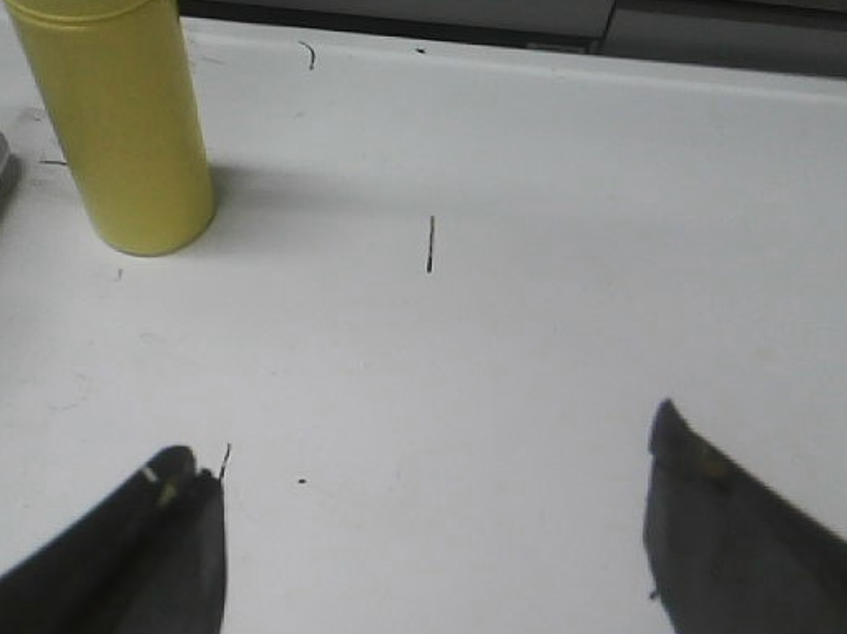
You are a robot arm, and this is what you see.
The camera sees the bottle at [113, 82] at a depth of 318 mm.
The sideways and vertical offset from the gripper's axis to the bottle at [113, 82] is 121 mm to the left and 30 mm up.
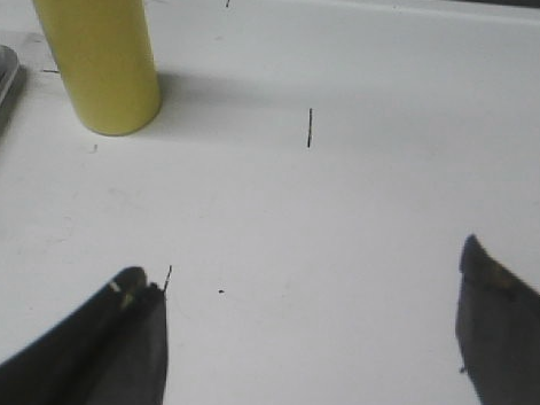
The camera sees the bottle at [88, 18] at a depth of 320 mm.
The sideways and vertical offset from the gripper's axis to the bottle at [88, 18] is 122 mm to the left and 28 mm up.
